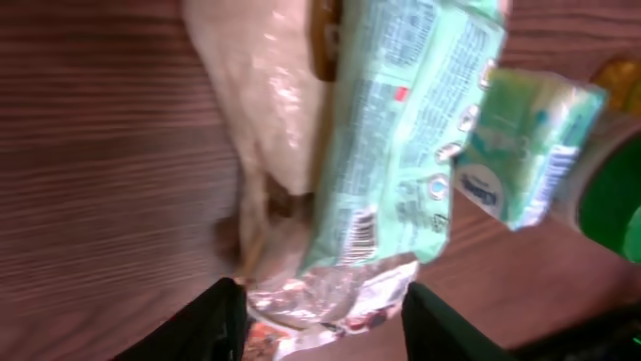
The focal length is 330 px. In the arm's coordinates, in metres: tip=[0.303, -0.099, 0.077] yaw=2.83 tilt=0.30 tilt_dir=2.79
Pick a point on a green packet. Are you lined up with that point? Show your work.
Green packet: pixel (402, 150)
Where the gripper would land: (277, 189)
Gap right in the picture ≈ 0.048 m
Gap up in the picture ≈ 0.025 m
Picture right, in the arm's axes = (cos(yaw), sin(yaw)) = (cos(2.83), sin(2.83)) = (-0.952, 0.307)
Picture up, in the arm's axes = (-sin(yaw), cos(yaw)) = (-0.307, -0.952)
Move = gap right × picture right + gap up × picture up = 0.048 × (-0.952, 0.307) + 0.025 × (-0.307, -0.952) = (-0.053, -0.009) m
New position = tip + move = (0.303, -0.099) + (-0.053, -0.009) = (0.250, -0.108) m
Length of the move = √((-0.053)² + (-0.009)²) = 0.054 m
Lined up (within 0.02 m)? 0.054 ≥ 0.02, so no
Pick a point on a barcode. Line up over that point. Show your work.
Barcode: pixel (362, 233)
Where the gripper would land: (277, 189)
Gap right in the picture ≈ 0.030 m
Gap up in the picture ≈ -0.008 m
Picture right, in the arm's axes = (cos(yaw), sin(yaw)) = (cos(2.83), sin(2.83)) = (-0.952, 0.307)
Picture up, in the arm's axes = (-sin(yaw), cos(yaw)) = (-0.307, -0.952)
Move = gap right × picture right + gap up × picture up = 0.030 × (-0.952, 0.307) + (-0.008) × (-0.307, -0.952) = (-0.026, 0.017) m
New position = tip + move = (0.303, -0.099) + (-0.026, 0.017) = (0.277, -0.082) m
Length of the move = √((-0.026)² + 0.017²) = 0.031 m
Lined up to begin with (within 0.02 m)? 0.031 ≥ 0.02, so no
